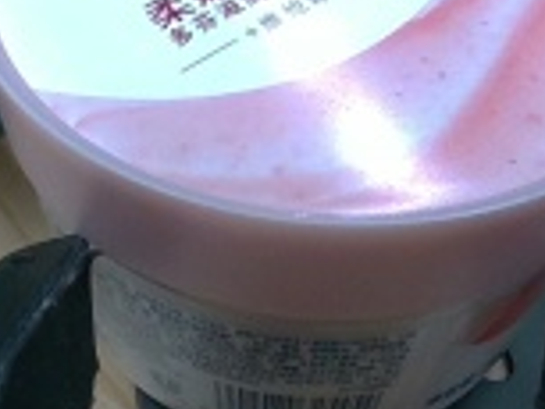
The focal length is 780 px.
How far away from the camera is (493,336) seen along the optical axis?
0.10 metres

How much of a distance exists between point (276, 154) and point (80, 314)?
0.096 feet

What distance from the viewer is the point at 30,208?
0.17 m

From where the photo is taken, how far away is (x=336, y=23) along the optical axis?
0.272ft

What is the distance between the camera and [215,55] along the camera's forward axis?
8.1cm

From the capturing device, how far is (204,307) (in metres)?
0.08

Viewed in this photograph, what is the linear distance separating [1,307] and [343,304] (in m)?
0.04

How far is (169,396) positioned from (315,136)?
56 mm

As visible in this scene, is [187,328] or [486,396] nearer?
[187,328]

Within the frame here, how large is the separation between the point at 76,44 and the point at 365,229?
1.41 inches

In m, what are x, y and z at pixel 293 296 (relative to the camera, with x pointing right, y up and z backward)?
(0.002, -0.009, -0.078)

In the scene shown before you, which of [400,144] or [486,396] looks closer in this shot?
[400,144]

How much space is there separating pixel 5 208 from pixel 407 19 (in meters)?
0.12

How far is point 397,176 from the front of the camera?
73 millimetres

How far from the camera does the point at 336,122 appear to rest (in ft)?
0.25

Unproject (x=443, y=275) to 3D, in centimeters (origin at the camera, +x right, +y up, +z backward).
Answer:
(1.7, -0.7, -7.7)

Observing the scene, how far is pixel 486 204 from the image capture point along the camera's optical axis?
0.07m

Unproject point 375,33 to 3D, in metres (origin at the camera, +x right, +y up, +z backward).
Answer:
(0.011, 0.018, -0.082)

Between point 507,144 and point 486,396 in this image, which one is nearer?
point 507,144

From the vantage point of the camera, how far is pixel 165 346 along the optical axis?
0.10 metres

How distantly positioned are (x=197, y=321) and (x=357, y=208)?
26 millimetres
